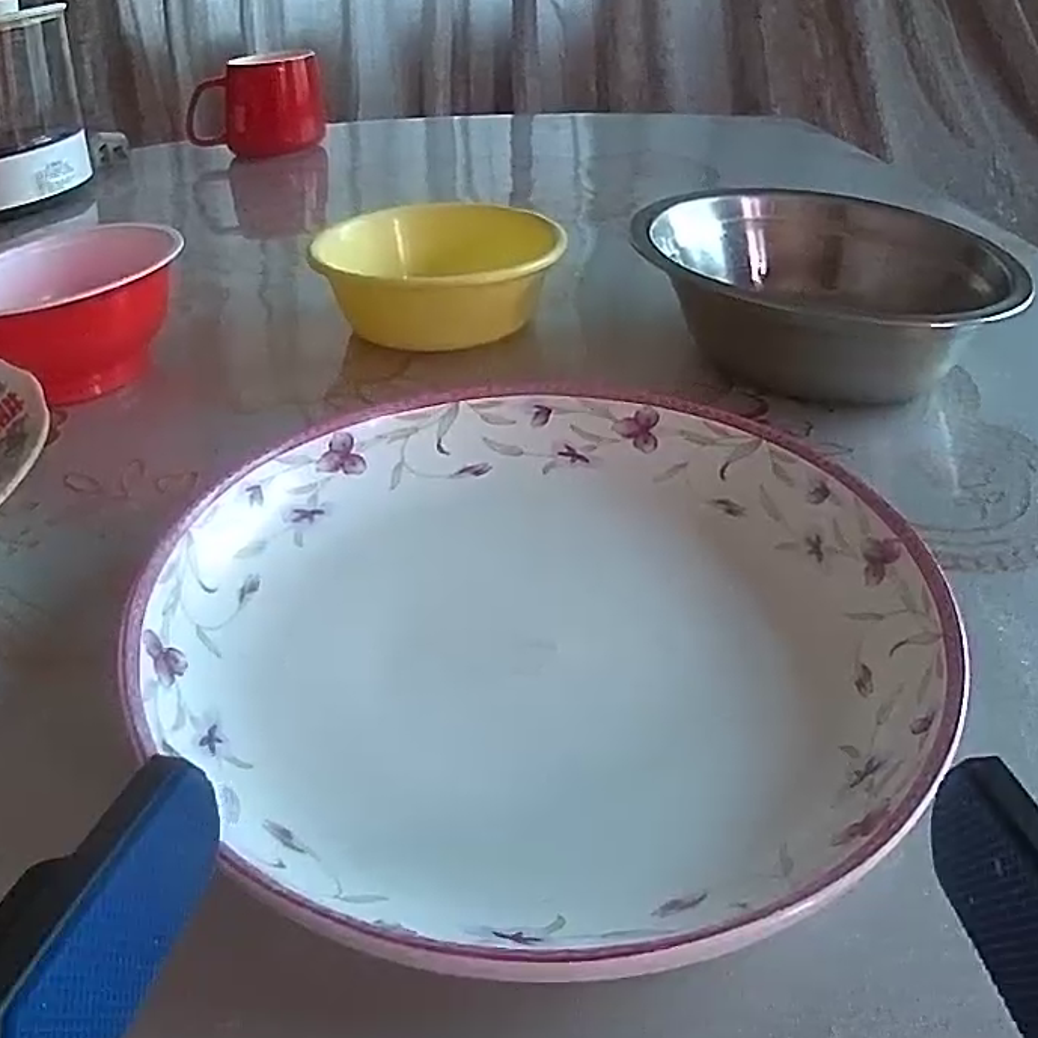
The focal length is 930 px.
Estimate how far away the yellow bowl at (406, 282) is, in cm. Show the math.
Physical size: about 8.9 cm
Edge pixels: (328, 282), (545, 271)
Apparent size = sqrt((545 - 328)^2 + (282 - 271)^2) = 217 px
Depth = focal length * physical size / apparent size = 930 * 8.9 / 217 = 38.1 cm
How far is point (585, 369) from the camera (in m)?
0.38
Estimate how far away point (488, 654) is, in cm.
22.9
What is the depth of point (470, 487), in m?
0.28
